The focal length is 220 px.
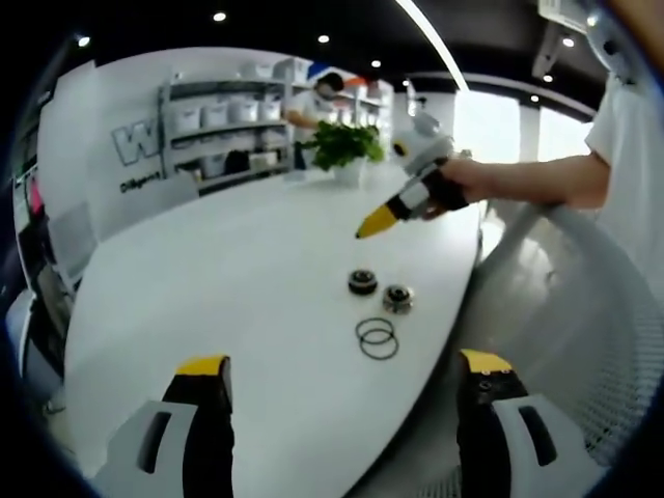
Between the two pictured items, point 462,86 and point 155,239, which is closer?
point 155,239

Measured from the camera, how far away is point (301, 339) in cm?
24.1

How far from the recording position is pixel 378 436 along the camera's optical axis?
0.456 feet

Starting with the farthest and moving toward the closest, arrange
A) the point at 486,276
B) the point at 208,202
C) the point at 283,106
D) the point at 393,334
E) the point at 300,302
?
the point at 283,106 > the point at 208,202 > the point at 486,276 > the point at 300,302 > the point at 393,334

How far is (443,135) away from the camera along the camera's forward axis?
24.0cm

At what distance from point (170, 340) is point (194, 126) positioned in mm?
2107

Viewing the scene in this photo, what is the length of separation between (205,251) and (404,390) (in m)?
0.469

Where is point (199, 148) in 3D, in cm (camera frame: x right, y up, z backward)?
(-162.1, 123.1, -197.6)

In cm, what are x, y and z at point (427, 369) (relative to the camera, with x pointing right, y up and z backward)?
(9.3, -12.1, -19.6)

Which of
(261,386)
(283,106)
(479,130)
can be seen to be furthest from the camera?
(479,130)

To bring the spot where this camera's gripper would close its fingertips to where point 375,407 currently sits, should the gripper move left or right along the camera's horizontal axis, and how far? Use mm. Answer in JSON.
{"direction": "right", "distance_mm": 30}

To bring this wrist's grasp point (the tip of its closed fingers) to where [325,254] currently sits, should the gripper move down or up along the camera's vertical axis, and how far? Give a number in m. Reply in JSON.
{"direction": "up", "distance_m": 0.058}

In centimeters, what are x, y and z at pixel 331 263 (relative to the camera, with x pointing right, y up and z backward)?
(-1.3, -1.5, -38.8)

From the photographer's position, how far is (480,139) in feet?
11.769

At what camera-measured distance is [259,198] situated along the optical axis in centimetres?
81.2

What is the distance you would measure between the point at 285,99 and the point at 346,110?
4.847 ft

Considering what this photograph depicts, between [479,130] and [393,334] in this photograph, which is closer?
[393,334]

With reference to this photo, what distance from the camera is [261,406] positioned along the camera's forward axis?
0.163 m

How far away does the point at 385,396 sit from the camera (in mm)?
174

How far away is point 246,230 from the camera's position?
532 millimetres

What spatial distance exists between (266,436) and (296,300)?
0.190m

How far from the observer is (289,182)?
42.71 inches

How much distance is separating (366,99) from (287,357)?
4105mm

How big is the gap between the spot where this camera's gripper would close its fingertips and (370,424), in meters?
0.100

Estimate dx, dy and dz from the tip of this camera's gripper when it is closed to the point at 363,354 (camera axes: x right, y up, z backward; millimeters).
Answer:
(23, -50, -106)

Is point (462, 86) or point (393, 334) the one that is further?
point (462, 86)
